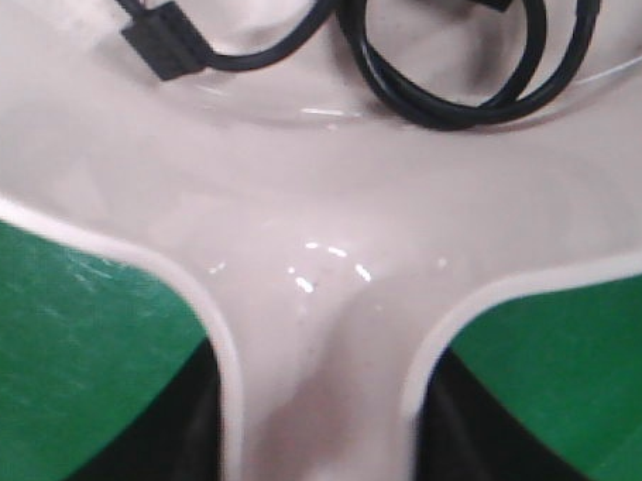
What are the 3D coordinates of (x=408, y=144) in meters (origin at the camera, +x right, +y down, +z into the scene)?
(0.018, -0.020, 0.143)

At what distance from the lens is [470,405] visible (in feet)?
0.290

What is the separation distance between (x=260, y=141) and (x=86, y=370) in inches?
3.92

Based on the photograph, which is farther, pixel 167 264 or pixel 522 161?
pixel 522 161

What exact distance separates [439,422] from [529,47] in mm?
83

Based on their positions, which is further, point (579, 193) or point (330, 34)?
point (330, 34)

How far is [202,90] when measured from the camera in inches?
5.89

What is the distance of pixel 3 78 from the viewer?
0.123m

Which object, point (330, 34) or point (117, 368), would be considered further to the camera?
point (117, 368)

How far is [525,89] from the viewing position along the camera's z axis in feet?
0.465

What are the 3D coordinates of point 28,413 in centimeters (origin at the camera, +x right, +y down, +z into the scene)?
(-8.7, 5.2, 21.3)

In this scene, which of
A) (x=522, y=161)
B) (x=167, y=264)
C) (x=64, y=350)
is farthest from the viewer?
(x=64, y=350)

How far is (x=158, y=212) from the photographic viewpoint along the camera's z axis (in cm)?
11.7

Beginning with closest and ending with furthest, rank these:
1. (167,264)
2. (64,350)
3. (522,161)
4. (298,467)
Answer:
(298,467) → (167,264) → (522,161) → (64,350)

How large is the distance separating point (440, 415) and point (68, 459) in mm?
166

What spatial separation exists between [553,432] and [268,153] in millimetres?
119

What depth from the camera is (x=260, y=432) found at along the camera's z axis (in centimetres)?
8.8

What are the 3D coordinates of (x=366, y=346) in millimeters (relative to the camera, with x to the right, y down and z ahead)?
(7, 16, 109)

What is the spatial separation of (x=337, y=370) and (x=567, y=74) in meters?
0.077

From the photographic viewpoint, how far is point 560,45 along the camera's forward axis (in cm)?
14.6

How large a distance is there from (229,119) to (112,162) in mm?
34

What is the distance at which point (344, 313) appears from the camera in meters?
0.114

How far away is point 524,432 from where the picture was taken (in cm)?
8.3
